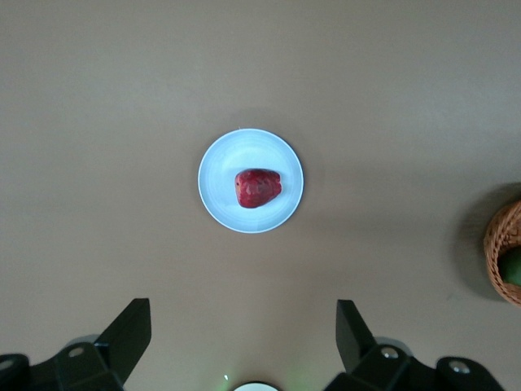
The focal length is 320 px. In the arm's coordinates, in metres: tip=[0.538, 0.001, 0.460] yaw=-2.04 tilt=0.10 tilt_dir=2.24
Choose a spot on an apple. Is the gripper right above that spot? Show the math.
Apple: pixel (257, 185)
Where the gripper would land: (266, 194)
Gap right in the image: about -0.014 m
Gap up in the image: about 0.017 m
Image right, in the arm's axes = (cos(yaw), sin(yaw)) = (cos(-2.04), sin(-2.04)) = (-0.452, -0.892)
Image up, in the arm's axes = (-sin(yaw), cos(yaw)) = (0.892, -0.452)
Move = gap right * image right + gap up * image up = -0.014 * (-0.452, -0.892) + 0.017 * (0.892, -0.452) = (0.021, 0.005) m
Target = tip + move = (0.538, 0.001) + (0.021, 0.005) = (0.559, 0.006) m
Length of the move = sqrt(0.021^2 + 0.005^2) = 0.022 m
Lined up (within 0.02 m)? 0.022 >= 0.02, so no
